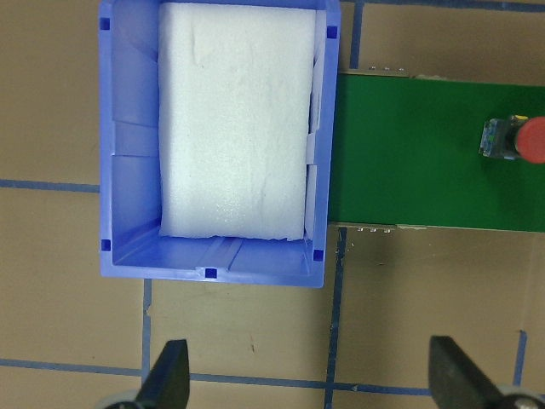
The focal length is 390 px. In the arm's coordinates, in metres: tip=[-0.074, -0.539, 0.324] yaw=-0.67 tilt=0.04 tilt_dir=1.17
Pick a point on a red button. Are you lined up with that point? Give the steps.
Red button: at (524, 140)
Where the gripper would land: (290, 236)
Gap right in the image ≈ 0.191 m
Gap up in the image ≈ 0.094 m
Image right, in the arm's axes = (cos(yaw), sin(yaw)) = (cos(-0.67), sin(-0.67)) = (0.784, -0.621)
Image up, in the arm's axes = (-sin(yaw), cos(yaw)) = (0.621, 0.784)
Move = gap right · image right + gap up · image up = 0.191 · (0.784, -0.621) + 0.094 · (0.621, 0.784) = (0.208, -0.045) m
Target = tip + move = (-0.074, -0.539) + (0.208, -0.045) = (0.134, -0.584) m
Distance to move = √(0.208² + (-0.045)²) = 0.213 m
Lined up (within 0.02 m)? 0.213 ≥ 0.02, so no
